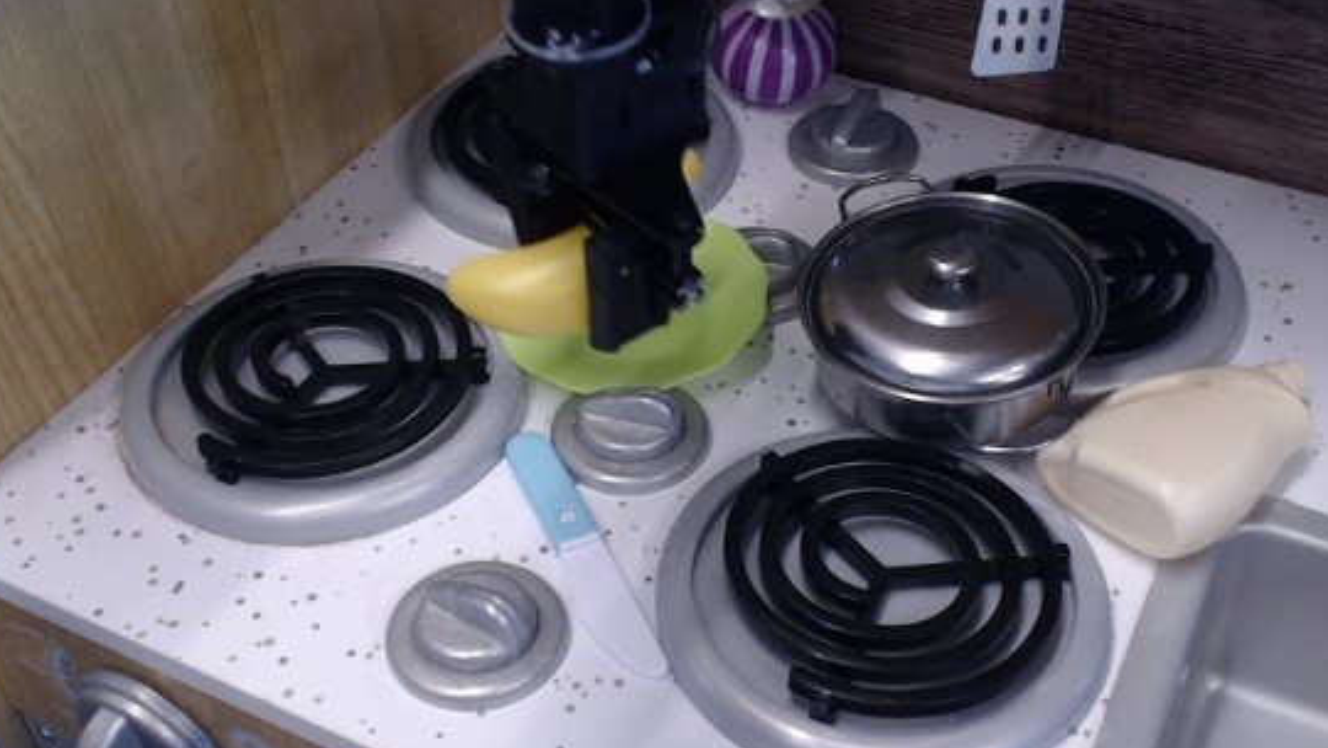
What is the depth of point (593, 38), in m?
0.401
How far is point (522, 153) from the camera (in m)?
0.466
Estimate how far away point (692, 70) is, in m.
0.434
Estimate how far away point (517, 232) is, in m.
0.488
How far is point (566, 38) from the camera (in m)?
0.405
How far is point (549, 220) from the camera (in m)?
0.486
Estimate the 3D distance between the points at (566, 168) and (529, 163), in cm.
3.4
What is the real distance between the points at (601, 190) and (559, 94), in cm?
3.1
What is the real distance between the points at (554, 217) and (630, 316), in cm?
4.2
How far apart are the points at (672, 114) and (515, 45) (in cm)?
5.5
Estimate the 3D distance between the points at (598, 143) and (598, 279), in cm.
4.2
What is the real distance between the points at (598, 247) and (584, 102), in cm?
4.6
